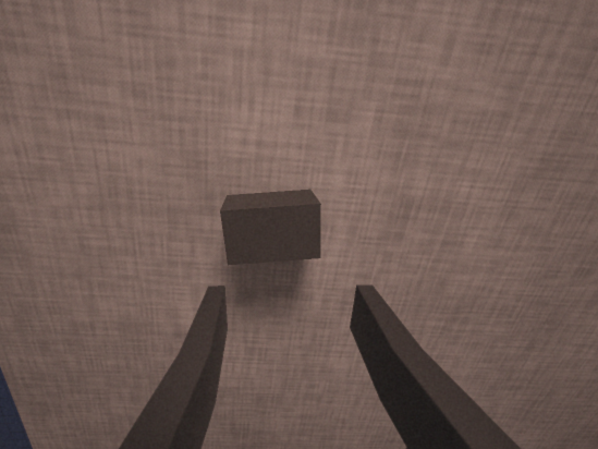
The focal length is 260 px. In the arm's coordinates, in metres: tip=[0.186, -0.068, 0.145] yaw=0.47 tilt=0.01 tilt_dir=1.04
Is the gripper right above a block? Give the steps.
Block: pixel (271, 227)
Spot straight below the gripper: (278, 234)
Error right in the image ≈ -0.004 m
Error up in the image ≈ 0.005 m
Image right, in the arm's axes = (cos(yaw), sin(yaw)) = (cos(0.47), sin(0.47)) = (0.892, 0.453)
Image up, in the arm's axes = (-sin(yaw), cos(yaw)) = (-0.453, 0.892)
Move = error right × image right + error up × image up = -0.004 × (0.892, 0.453) + 0.005 × (-0.453, 0.892) = (-0.006, 0.003) m
New position = tip + move = (0.186, -0.068) + (-0.006, 0.003) = (0.180, -0.065) m
Distance to move = √((-0.006)² + 0.003²) = 0.007 m
Lined up (within 0.02 m)? 0.007 < 0.02, so yes
